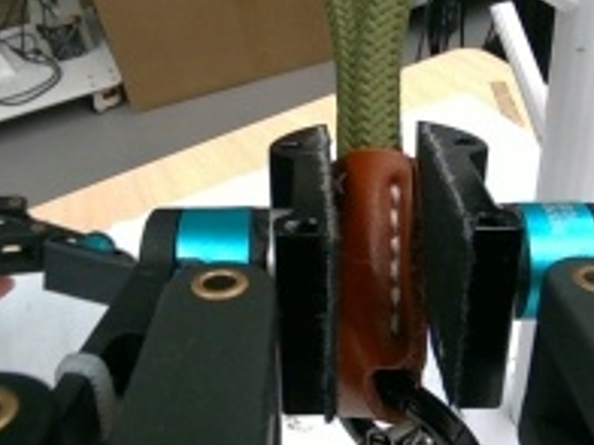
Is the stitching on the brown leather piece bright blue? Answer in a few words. No, the stitching is whitish.
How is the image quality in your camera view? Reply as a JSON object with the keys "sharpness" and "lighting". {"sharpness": "somewhat soft, low resolution", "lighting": "bright"}
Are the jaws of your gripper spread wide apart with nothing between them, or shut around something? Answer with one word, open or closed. Closed
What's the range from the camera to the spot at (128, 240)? Around 411 millimetres
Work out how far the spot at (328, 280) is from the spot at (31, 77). Around 2104 millimetres
